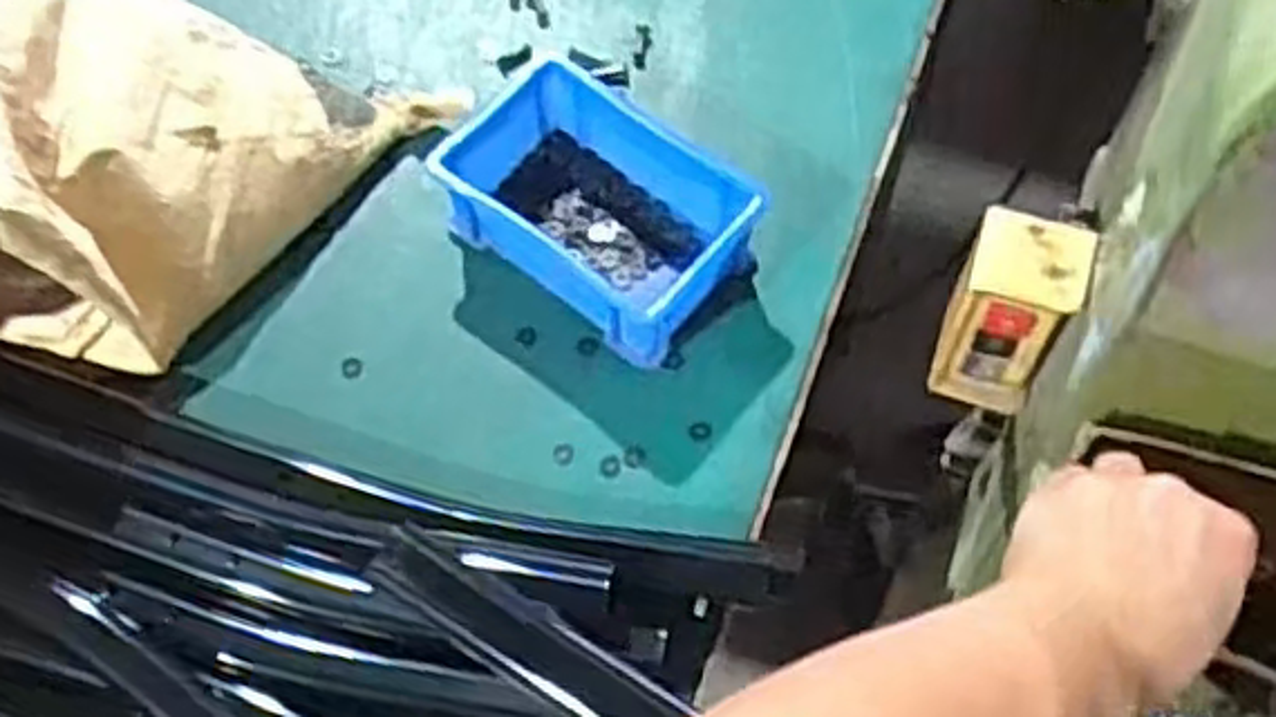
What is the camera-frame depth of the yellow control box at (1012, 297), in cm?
63.8
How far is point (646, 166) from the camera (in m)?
0.66
